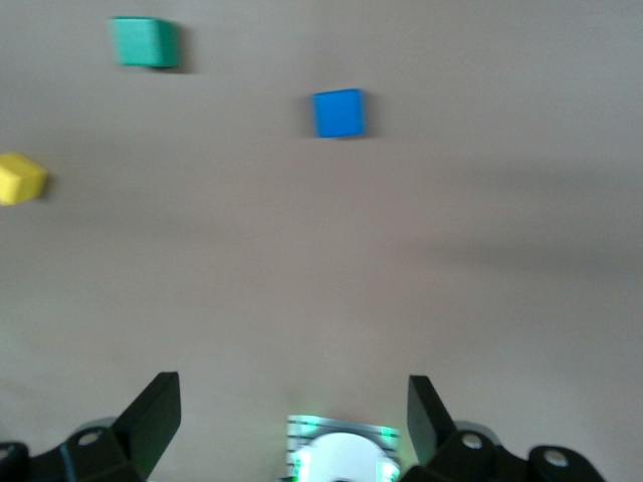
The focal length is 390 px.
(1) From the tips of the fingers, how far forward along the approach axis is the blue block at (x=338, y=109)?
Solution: 11.6 inches
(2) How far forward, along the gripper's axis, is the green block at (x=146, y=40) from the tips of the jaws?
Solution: 11.4 inches
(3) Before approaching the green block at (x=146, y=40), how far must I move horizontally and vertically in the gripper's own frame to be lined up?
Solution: left: 7.1 inches / up: 9.8 inches
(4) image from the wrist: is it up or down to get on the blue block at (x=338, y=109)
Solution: up
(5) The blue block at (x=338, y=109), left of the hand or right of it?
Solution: right
